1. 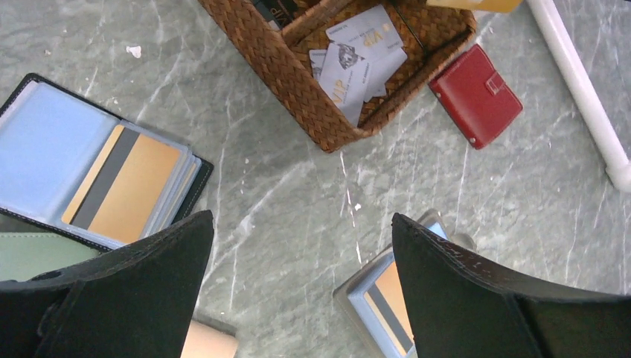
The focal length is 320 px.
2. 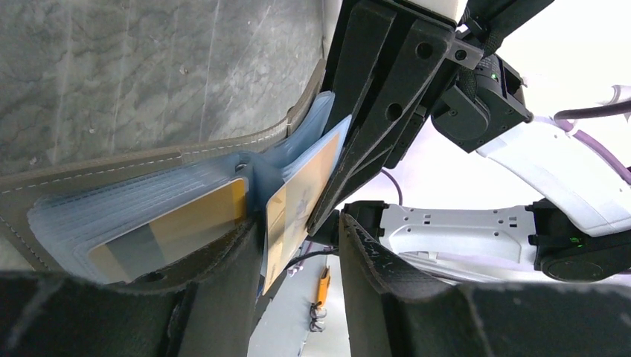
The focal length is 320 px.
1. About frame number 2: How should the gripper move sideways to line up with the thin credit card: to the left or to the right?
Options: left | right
left
